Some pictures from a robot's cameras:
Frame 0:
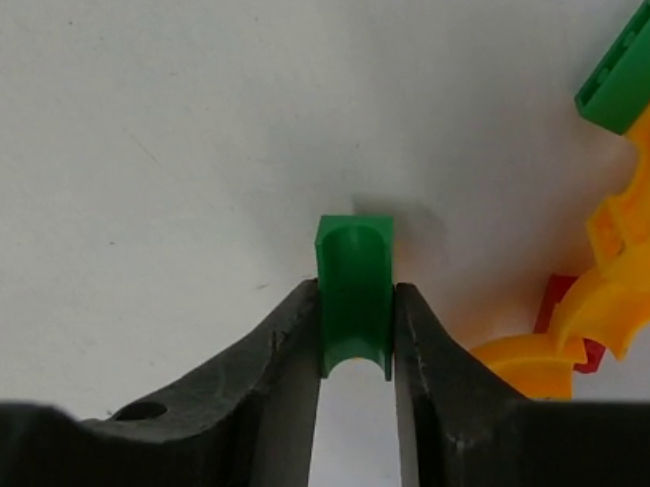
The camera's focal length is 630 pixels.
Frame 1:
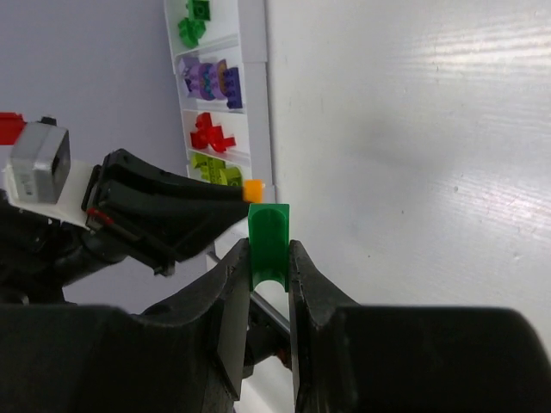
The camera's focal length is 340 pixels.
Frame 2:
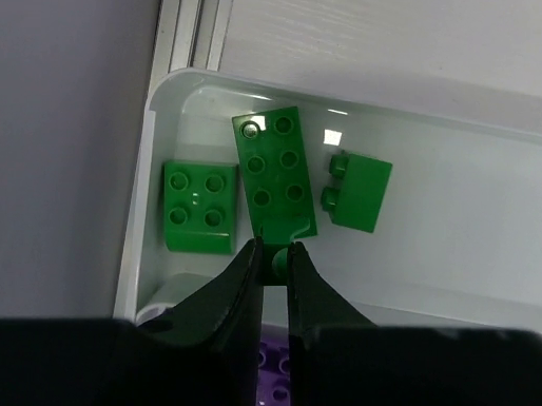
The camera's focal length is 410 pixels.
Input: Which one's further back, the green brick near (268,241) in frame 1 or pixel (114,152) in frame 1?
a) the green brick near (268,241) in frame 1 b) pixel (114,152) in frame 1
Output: b) pixel (114,152) in frame 1
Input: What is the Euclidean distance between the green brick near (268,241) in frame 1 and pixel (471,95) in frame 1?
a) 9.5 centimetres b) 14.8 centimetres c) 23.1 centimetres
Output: c) 23.1 centimetres
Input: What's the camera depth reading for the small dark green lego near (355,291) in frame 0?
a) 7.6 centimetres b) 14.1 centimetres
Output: b) 14.1 centimetres
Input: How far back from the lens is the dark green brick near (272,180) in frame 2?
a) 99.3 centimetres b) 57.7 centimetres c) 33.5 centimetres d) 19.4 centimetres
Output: d) 19.4 centimetres
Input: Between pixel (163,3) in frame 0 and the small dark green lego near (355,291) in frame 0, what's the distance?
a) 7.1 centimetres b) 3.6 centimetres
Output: a) 7.1 centimetres
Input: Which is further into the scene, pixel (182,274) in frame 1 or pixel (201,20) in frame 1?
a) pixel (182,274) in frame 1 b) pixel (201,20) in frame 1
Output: a) pixel (182,274) in frame 1
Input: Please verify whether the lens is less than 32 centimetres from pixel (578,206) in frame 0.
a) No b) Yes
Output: b) Yes
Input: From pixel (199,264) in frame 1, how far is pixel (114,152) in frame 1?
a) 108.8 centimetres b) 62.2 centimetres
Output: b) 62.2 centimetres
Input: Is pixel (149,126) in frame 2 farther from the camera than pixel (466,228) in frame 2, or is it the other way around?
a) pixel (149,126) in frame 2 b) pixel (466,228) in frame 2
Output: b) pixel (466,228) in frame 2
